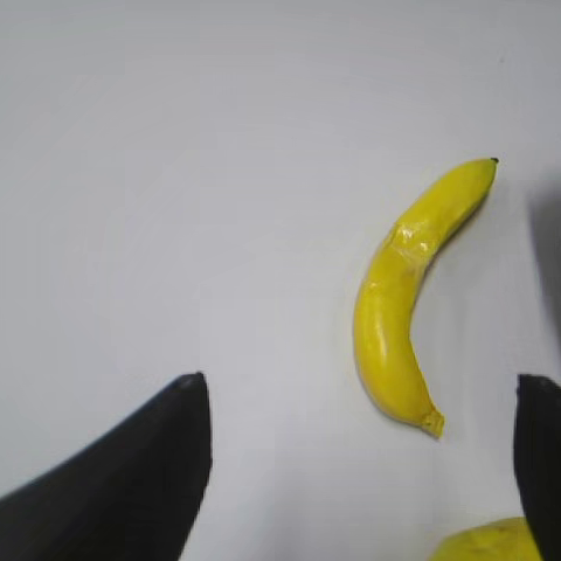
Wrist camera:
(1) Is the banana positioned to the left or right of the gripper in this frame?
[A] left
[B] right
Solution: B
